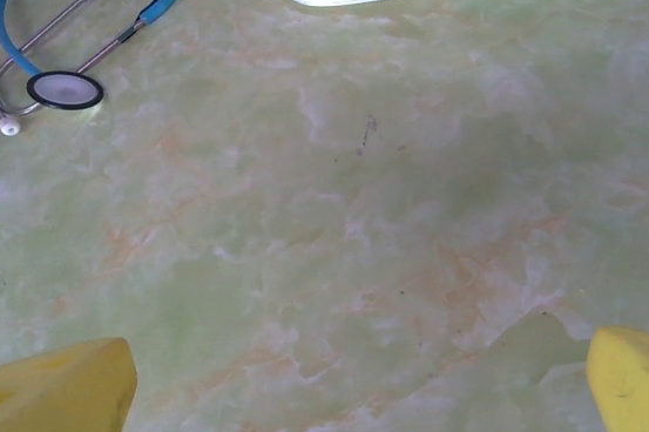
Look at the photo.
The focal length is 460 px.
side shift to align with the stethoscope	207 mm to the left
forward gap from the fingertips along the gripper's pointing direction to the stethoscope	240 mm
